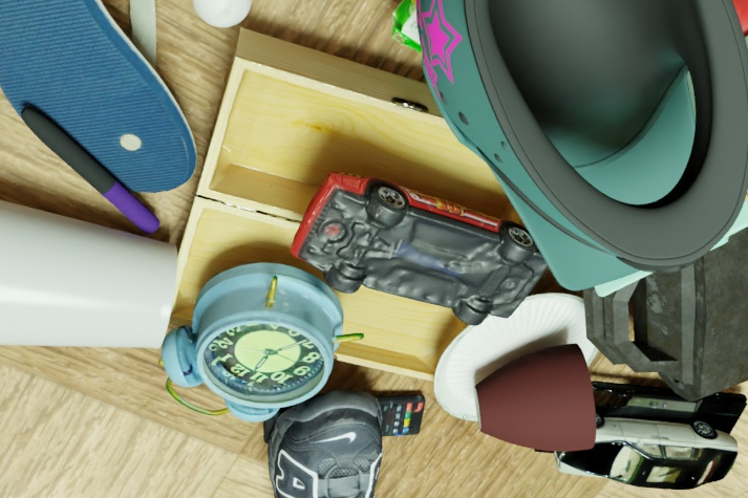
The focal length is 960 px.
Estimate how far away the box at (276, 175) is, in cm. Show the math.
Edges: (212, 135), (514, 218)
Real size ≈ 24.2 cm
Size in pixels = √((514 - 212)² + (218 - 135)²) = 313 px
Distance = focal length · real size / size in pixels = 960 · 24.2 / 313 = 74.2 cm
